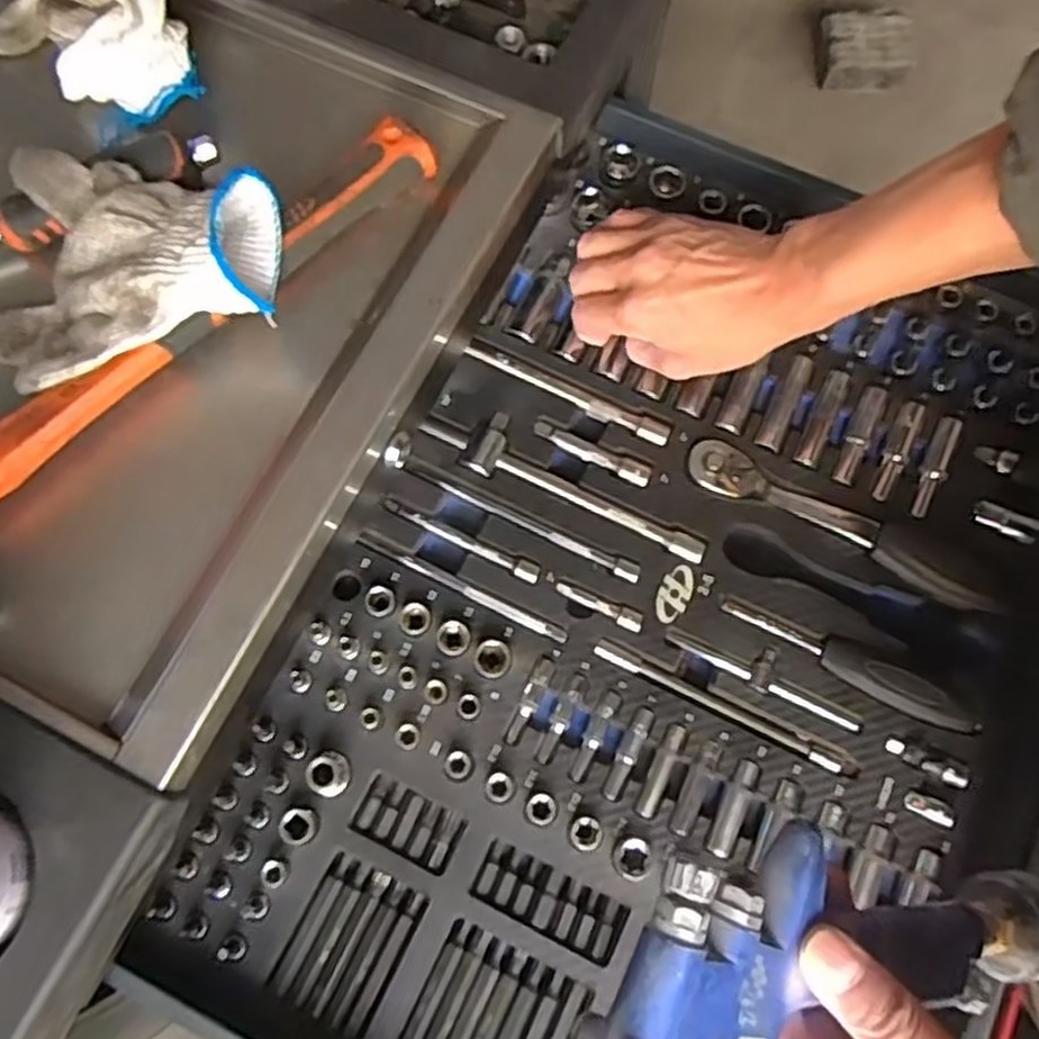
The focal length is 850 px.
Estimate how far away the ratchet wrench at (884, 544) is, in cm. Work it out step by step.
Edges: (691, 448), (1004, 598)
Actual span across the view ≈ 20.1 cm
Span in pixels = √((1004 - 691)² + (598 - 448)²) = 347 px
Distance = focal length · actual span / span in pixels = 850 · 20.1 / 347 = 49.2 cm
